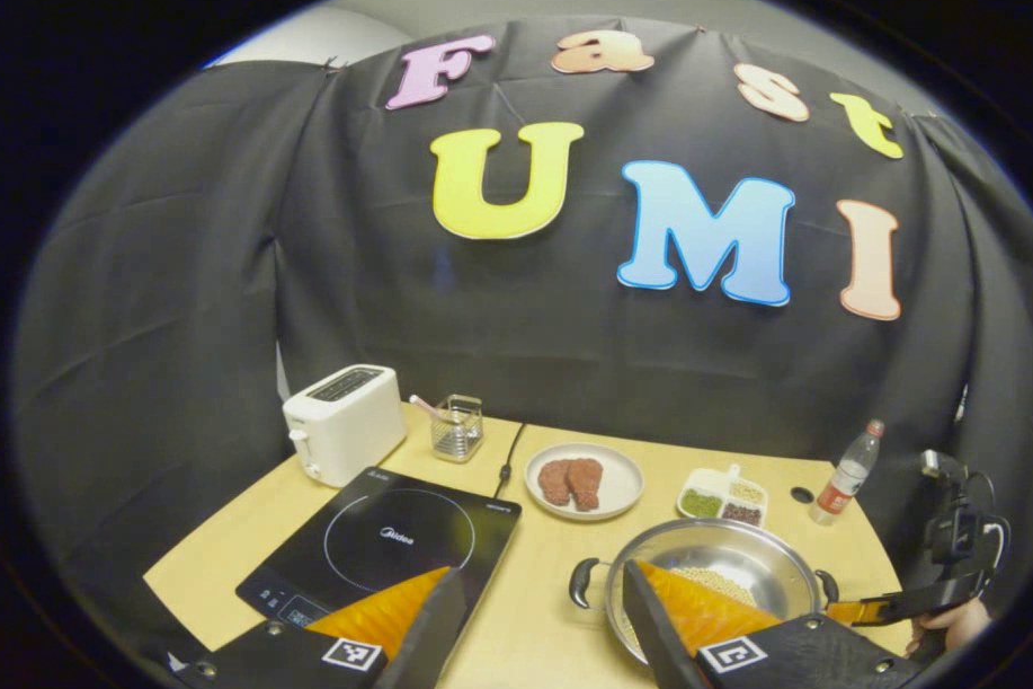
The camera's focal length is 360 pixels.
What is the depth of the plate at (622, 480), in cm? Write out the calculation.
Actual size ≈ 22.1 cm
Edges: (525, 481), (642, 481)
Size in pixels = 642 − 525 = 117 px
Depth = focal length × actual size ÷ size in pixels = 360 × 22.1 ÷ 117 = 68.0 cm
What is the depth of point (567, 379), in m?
0.824
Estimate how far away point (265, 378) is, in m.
0.809
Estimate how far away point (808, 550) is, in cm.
44.8
